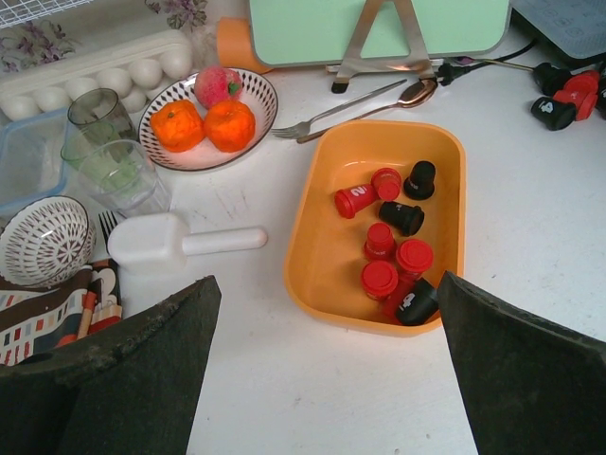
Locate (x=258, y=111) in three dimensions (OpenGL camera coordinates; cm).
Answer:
(-6.6, 17.5, -54.9)

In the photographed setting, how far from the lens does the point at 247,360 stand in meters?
0.383

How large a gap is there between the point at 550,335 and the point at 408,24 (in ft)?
1.619

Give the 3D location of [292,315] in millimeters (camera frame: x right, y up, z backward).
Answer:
(-13, -93, -400)

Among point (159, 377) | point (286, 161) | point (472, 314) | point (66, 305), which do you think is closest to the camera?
point (159, 377)

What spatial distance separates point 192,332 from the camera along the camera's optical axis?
0.114 m

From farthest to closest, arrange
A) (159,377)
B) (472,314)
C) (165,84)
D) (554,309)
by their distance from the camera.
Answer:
(165,84) → (554,309) → (472,314) → (159,377)

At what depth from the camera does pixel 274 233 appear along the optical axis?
45.4 cm

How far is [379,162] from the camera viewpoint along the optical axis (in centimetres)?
47.6

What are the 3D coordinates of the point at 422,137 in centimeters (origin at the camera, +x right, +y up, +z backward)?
(13.9, 10.6, -43.2)

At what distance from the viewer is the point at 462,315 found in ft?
0.390

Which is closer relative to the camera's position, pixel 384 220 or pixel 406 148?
pixel 384 220

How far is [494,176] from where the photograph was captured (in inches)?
17.78

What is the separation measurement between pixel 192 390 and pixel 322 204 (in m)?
0.351

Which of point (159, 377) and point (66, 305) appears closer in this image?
point (159, 377)

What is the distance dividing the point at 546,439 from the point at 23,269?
1.731ft

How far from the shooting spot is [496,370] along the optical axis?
0.318 ft

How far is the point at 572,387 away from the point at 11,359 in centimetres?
51.5

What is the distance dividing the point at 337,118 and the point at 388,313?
303 millimetres

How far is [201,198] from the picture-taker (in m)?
0.499

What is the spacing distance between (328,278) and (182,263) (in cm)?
17.6

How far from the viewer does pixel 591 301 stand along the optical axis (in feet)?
1.195

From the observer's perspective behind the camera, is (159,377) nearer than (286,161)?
Yes
